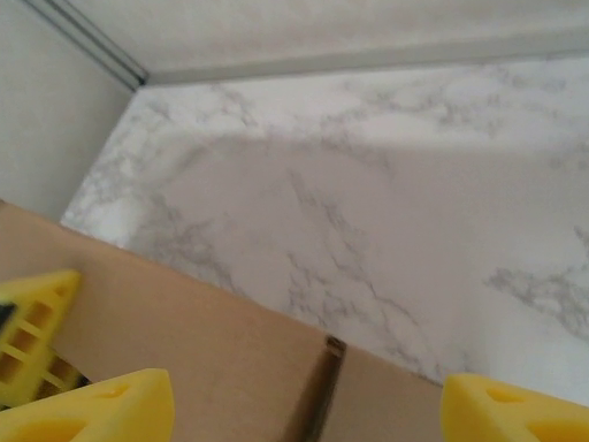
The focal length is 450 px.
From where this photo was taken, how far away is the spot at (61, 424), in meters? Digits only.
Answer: 0.072
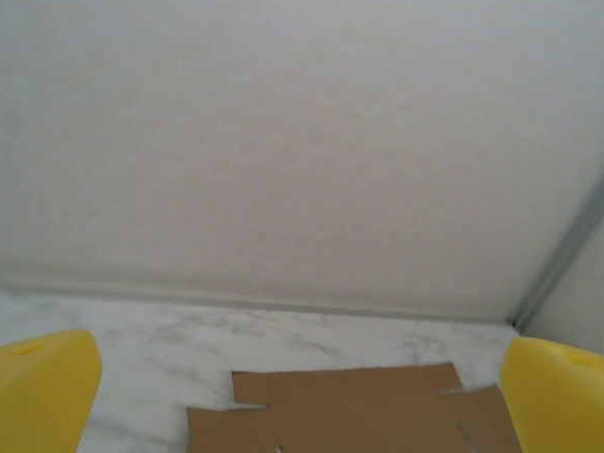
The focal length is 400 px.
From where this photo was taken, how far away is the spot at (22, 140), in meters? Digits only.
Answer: 0.494
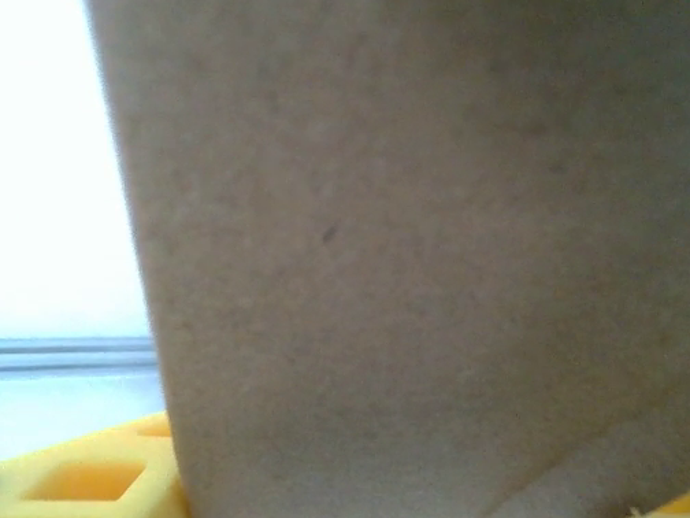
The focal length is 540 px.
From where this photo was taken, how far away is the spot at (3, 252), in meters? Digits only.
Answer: 0.533
